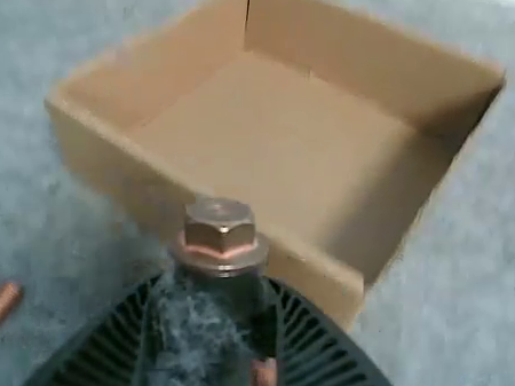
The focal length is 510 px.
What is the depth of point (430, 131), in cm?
28.6
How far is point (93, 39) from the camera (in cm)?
33.4
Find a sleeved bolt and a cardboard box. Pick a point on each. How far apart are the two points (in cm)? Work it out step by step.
Sleeved bolt: pixel (218, 233), depth ~ 10.0 cm
Cardboard box: pixel (153, 198), depth ~ 21.1 cm
Difference in the image plane ~ 3.2 cm
Depth difference = 21.1 - 10.0 = 11.1 cm
Distance = sqrt(difference in the image plane**2 + depth difference**2) = sqrt(3.2**2 + 11.1**2) = 11.6 cm
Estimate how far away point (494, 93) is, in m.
0.25
